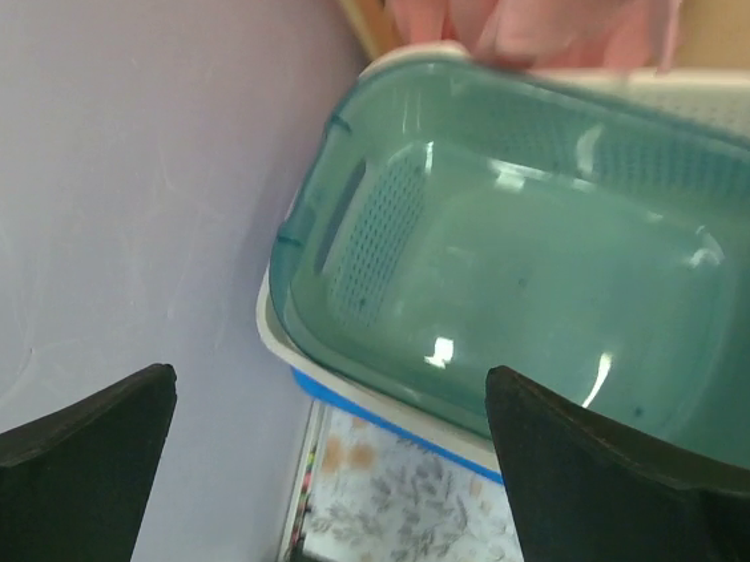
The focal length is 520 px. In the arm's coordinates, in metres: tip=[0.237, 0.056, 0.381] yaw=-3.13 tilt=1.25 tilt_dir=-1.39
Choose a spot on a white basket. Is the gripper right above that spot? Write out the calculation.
White basket: pixel (712, 97)
Where the gripper would land: (520, 447)
Error right in the image ≈ 0.170 m
Error up in the image ≈ 0.217 m
Image right, in the arm's axes = (cos(yaw), sin(yaw)) = (cos(-3.13), sin(-3.13)) = (-1.000, -0.012)
Image up, in the arm's axes = (-sin(yaw), cos(yaw)) = (0.012, -1.000)
Move = error right * image right + error up * image up = 0.170 * (-1.000, -0.012) + 0.217 * (0.012, -1.000) = (-0.167, -0.219) m
New position = tip + move = (0.237, 0.056) + (-0.167, -0.219) = (0.070, -0.163) m
Length of the move = sqrt((-0.167)^2 + (-0.219)^2) = 0.275 m
Lined up (within 0.02 m)? 0.275 >= 0.02, so no
